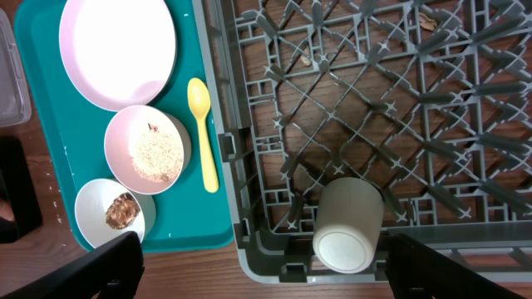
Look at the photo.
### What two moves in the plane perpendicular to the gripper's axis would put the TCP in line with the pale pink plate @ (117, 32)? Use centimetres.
Left by 21.1 centimetres, up by 6.3 centimetres

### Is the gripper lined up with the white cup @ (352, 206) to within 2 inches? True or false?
False

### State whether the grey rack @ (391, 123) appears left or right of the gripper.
Right

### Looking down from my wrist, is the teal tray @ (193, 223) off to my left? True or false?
True

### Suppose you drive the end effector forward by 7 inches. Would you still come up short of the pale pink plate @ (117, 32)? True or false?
True

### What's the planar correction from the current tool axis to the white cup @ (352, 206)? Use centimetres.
Right by 8.7 centimetres, down by 9.3 centimetres

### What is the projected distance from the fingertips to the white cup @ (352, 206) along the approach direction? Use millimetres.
Approximately 149 millimetres

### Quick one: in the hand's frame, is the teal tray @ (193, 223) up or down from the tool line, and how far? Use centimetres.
Down by 20.3 centimetres

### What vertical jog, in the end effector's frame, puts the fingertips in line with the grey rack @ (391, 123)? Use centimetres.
Down by 3.4 centimetres

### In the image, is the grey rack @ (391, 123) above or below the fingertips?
Above

